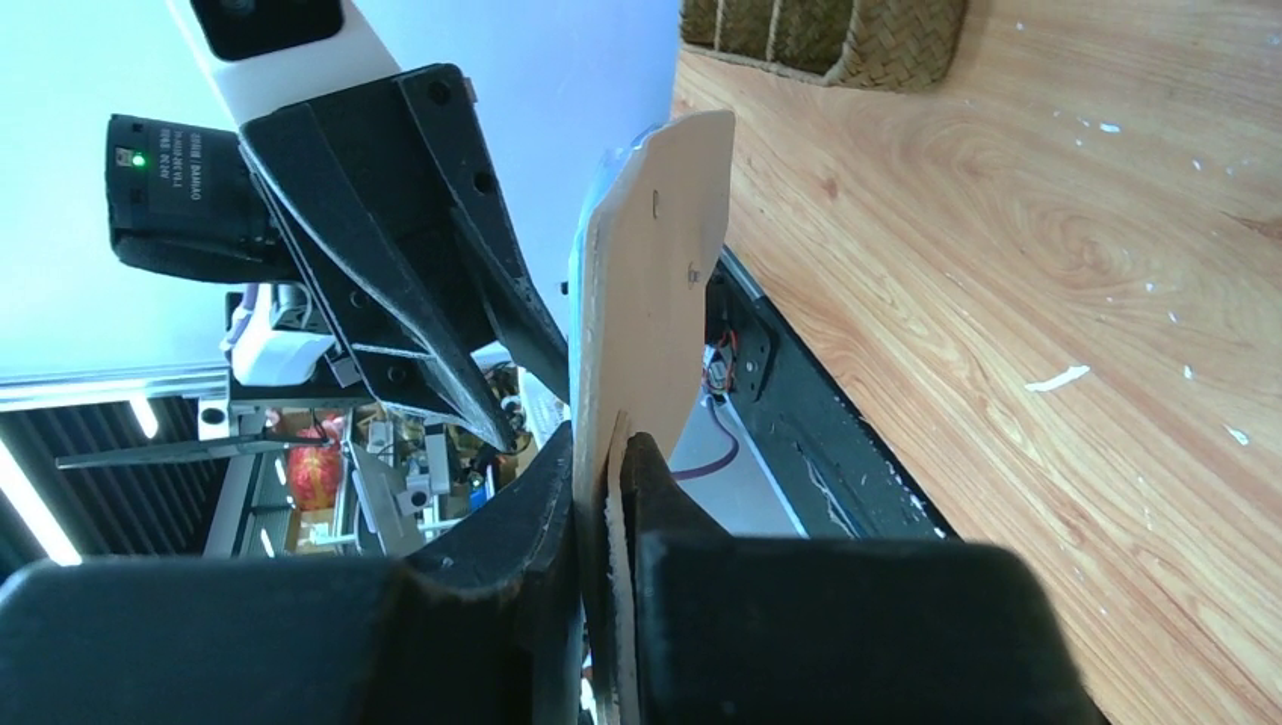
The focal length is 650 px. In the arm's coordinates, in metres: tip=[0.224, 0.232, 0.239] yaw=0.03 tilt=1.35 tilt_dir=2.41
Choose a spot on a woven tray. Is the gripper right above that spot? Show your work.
Woven tray: at (860, 44)
Spot straight below the gripper: (1268, 379)
Gap right in the picture ≈ -0.143 m
Gap up in the picture ≈ 0.144 m
Picture right, in the arm's axes = (cos(yaw), sin(yaw)) = (cos(0.03), sin(0.03)) = (1.000, 0.030)
Picture up, in the arm's axes = (-sin(yaw), cos(yaw)) = (-0.030, 1.000)
Move = gap right × picture right + gap up × picture up = -0.143 × (1.000, 0.030) + 0.144 × (-0.030, 1.000) = (-0.147, 0.140) m
Goal = tip + move = (0.224, 0.232) + (-0.147, 0.140) = (0.077, 0.372) m
Length of the move = √((-0.147)² + 0.140²) = 0.203 m
Lined up (within 0.02 m)? 0.203 ≥ 0.02, so no
